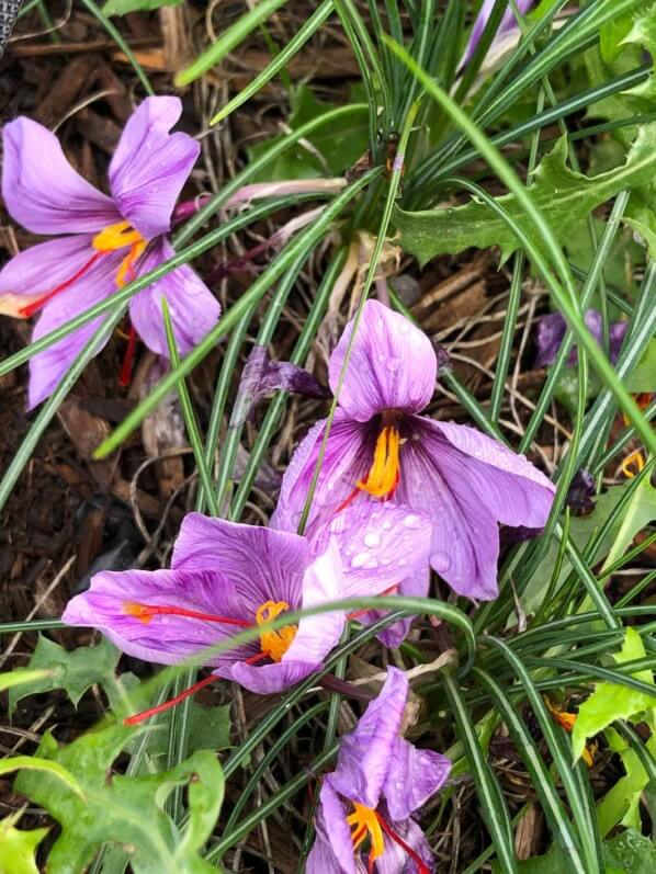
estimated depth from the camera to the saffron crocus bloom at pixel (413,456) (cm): 31
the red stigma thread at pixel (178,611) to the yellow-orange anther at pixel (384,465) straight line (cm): 5
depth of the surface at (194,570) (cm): 27
